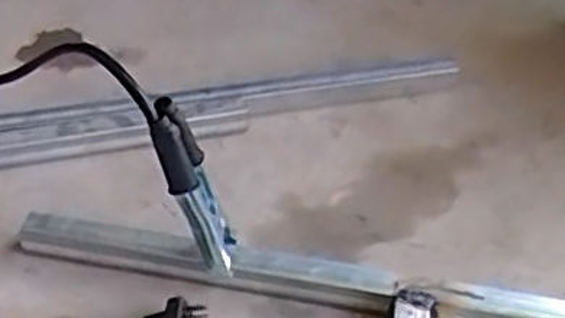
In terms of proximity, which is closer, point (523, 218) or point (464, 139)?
point (523, 218)

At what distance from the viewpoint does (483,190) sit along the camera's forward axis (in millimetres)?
750

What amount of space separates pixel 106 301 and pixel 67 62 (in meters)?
0.35

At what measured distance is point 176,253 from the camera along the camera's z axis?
636mm

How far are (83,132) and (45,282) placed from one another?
0.553ft

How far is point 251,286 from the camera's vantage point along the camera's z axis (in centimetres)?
63.2

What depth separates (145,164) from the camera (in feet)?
2.42

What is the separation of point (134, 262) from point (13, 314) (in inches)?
4.01

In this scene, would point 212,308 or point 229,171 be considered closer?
point 212,308

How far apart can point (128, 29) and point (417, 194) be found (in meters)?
0.43

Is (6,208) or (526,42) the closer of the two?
(6,208)

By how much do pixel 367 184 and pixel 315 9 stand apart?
0.33 m

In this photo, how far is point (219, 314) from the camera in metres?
0.61

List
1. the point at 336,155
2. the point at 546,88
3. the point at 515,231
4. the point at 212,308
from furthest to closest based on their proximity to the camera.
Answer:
the point at 546,88 → the point at 336,155 → the point at 515,231 → the point at 212,308

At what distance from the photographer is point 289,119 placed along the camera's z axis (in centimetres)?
81.4

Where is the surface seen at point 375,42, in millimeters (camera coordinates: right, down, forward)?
(105, -132, 954)

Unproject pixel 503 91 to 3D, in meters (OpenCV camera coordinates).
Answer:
(0.232, -0.071, 0.900)

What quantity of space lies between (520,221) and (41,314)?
409 mm

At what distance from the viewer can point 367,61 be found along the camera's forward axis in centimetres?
90.7

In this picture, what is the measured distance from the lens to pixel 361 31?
98.1 cm

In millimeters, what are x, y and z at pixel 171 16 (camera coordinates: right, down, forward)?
(-135, -173, 992)

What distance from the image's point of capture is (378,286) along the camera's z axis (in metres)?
0.62

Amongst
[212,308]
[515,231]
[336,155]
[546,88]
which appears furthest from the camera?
[546,88]
